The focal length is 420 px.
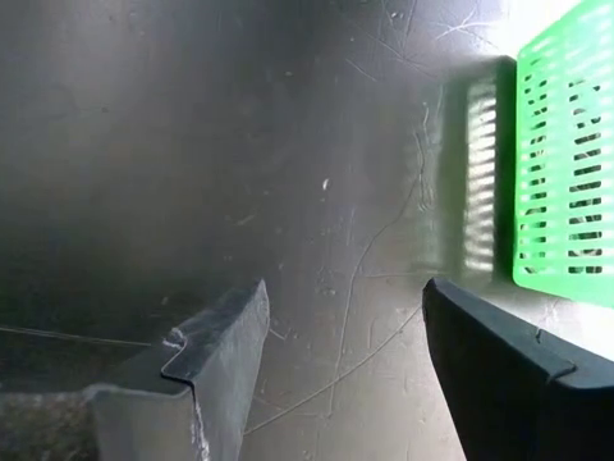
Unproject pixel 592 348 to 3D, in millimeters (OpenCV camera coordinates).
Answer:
(170, 70, 240)

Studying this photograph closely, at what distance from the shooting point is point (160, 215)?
12.2 centimetres

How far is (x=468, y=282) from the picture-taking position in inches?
7.37

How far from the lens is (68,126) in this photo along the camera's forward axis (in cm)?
11.1

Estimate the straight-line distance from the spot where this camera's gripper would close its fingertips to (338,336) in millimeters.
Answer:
45

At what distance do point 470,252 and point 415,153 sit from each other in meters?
0.054

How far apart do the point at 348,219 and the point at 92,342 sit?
9.2 cm

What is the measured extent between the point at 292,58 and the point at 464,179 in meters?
0.097

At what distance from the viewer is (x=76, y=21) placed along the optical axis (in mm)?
114

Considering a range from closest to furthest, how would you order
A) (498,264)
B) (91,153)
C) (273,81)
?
(91,153), (273,81), (498,264)

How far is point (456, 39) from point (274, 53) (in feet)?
0.334

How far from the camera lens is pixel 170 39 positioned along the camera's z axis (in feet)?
0.417

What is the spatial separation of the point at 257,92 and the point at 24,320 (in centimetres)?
9.5

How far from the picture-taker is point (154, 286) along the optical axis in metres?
0.119

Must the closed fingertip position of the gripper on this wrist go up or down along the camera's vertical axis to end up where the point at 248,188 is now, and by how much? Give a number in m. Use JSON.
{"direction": "up", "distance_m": 0.032}

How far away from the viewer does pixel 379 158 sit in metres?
0.166

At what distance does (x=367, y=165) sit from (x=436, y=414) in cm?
10.7

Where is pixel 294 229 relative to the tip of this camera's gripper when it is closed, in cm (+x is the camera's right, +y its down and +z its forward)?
(-1.7, -1.9, 3.5)

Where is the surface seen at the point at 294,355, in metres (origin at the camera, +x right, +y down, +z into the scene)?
(-0.004, 0.042, 0.140)

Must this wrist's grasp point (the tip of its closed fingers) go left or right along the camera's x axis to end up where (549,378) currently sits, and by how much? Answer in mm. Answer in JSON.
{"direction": "right", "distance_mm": 22}

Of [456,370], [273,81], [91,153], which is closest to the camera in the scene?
[456,370]

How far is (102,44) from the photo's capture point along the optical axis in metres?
0.117

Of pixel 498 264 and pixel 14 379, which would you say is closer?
pixel 14 379

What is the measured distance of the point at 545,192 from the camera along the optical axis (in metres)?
0.188

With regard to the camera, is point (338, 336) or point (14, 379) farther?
point (338, 336)

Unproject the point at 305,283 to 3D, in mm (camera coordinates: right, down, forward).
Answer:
(-1, 18, 144)

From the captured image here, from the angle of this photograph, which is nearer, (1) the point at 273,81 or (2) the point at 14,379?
(2) the point at 14,379
